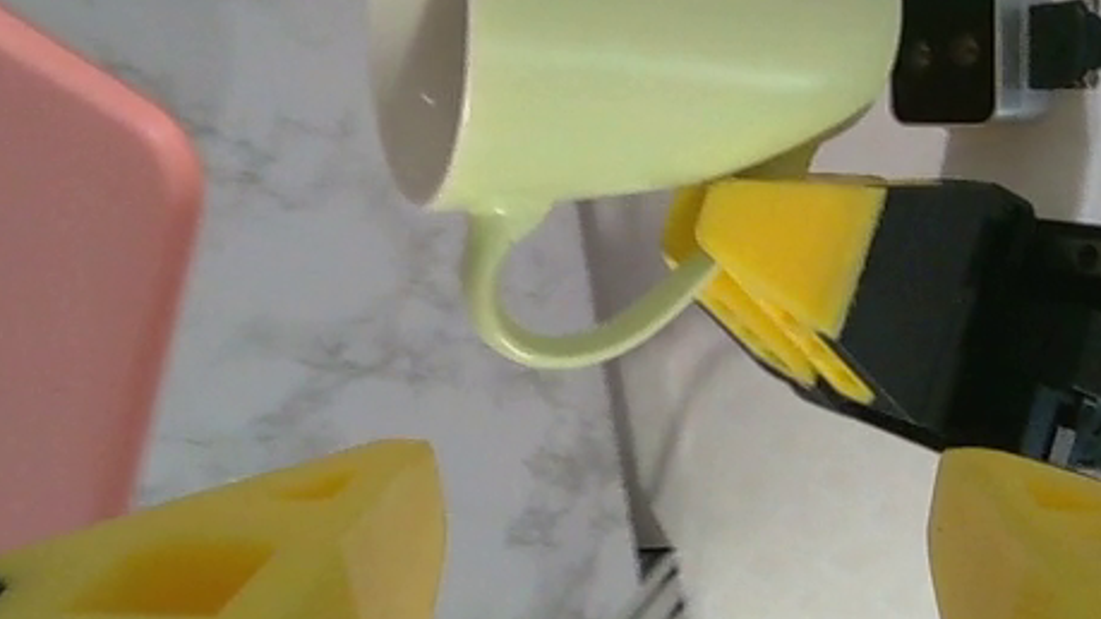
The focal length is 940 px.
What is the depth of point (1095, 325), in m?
0.215
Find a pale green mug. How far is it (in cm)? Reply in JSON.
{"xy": [622, 5], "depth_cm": 16.5}
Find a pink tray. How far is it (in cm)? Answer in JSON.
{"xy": [56, 181], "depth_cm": 32.8}
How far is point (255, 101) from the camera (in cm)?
43.3
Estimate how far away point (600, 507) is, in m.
0.695
